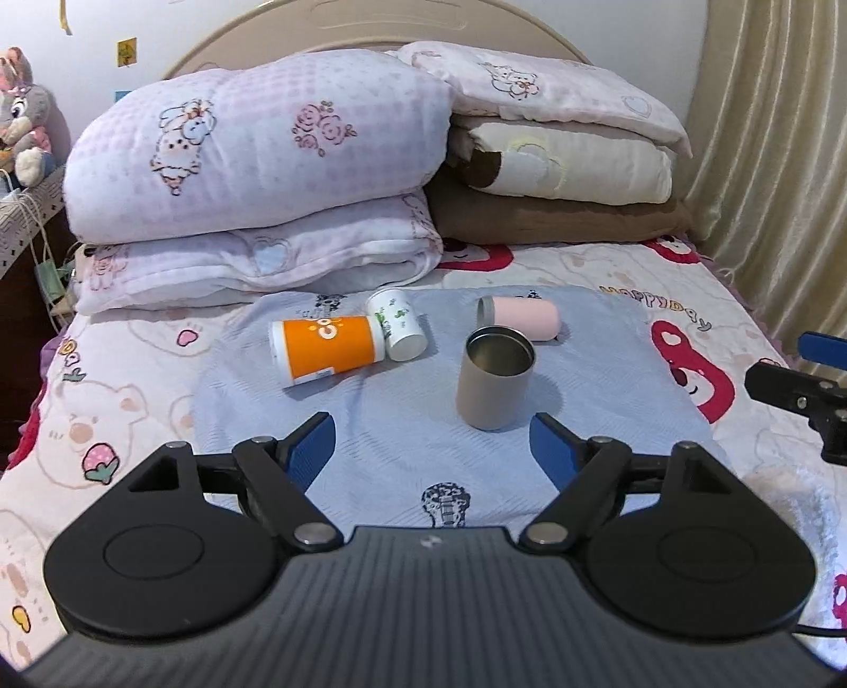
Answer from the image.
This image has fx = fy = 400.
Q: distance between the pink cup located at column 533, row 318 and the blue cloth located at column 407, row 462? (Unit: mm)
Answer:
257 millimetres
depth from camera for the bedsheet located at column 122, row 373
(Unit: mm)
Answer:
464 millimetres
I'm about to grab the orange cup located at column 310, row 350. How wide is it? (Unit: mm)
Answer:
68 millimetres
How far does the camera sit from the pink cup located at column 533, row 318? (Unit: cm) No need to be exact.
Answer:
53 centimetres
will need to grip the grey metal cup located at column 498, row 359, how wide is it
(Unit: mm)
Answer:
70 millimetres
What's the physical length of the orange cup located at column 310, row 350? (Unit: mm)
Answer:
133 millimetres
